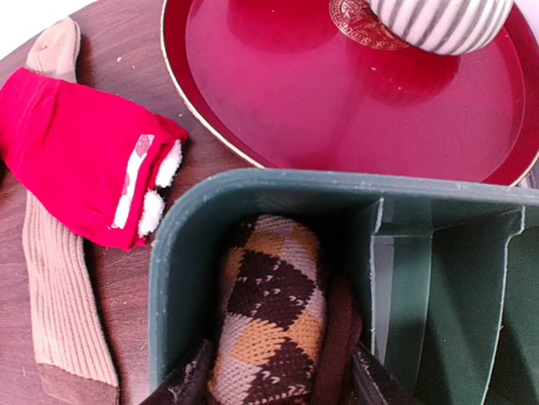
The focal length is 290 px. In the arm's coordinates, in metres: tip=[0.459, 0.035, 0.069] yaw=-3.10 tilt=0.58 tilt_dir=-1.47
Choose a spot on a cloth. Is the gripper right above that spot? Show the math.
Cloth: pixel (272, 288)
Where the gripper would land: (278, 354)
Error right in the picture: about 0.000 m
Error up in the picture: about 0.027 m
Picture right, in the arm's axes = (cos(yaw), sin(yaw)) = (cos(-3.10), sin(-3.10)) = (-0.999, -0.042)
Picture up, in the arm's axes = (-sin(yaw), cos(yaw)) = (0.042, -0.999)
Move = error right * picture right + error up * picture up = 0.000 * (-0.999, -0.042) + 0.027 * (0.042, -0.999) = (0.001, -0.027) m
New position = tip + move = (0.459, 0.035) + (0.001, -0.027) = (0.460, 0.008) m
Length of the move = sqrt(0.001^2 + (-0.027)^2) = 0.027 m
Lined up (within 0.02 m)? 0.027 >= 0.02, so no
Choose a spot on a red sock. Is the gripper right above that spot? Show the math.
Red sock: pixel (72, 137)
Where the gripper would land: (278, 354)
Error right in the picture: about -0.130 m
Error up in the picture: about 0.106 m
Picture right, in the arm's axes = (cos(yaw), sin(yaw)) = (cos(-3.10), sin(-3.10)) = (-0.999, -0.042)
Picture up, in the arm's axes = (-sin(yaw), cos(yaw)) = (0.042, -0.999)
Move = error right * picture right + error up * picture up = -0.130 * (-0.999, -0.042) + 0.106 * (0.042, -0.999) = (0.134, -0.100) m
New position = tip + move = (0.459, 0.035) + (0.134, -0.100) = (0.593, -0.065) m
Length of the move = sqrt(0.134^2 + (-0.100)^2) = 0.167 m
Lined up (within 0.02 m)? 0.167 >= 0.02, so no
